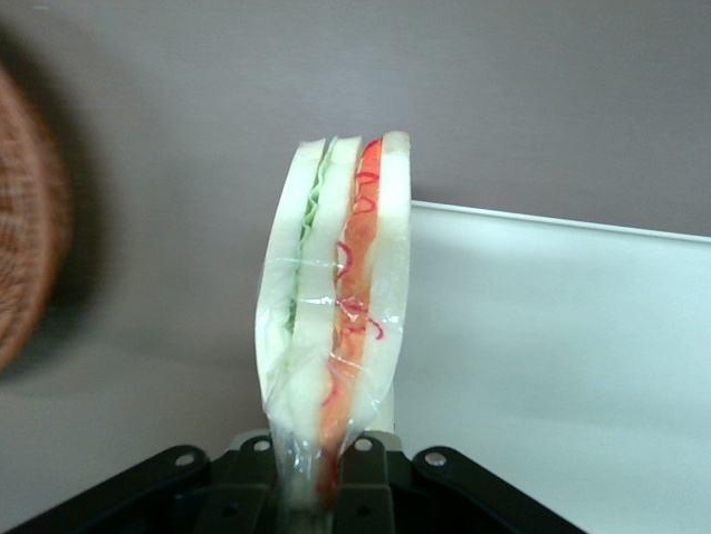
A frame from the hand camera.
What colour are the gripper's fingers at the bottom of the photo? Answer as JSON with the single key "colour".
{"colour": "black"}
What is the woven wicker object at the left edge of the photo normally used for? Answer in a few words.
Holding or carrying items
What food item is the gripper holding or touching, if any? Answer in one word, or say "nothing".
Sandwich
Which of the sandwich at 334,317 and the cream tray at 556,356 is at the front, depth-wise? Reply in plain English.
I'd say the sandwich.
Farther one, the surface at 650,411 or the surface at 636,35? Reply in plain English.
The surface at 650,411 is further.
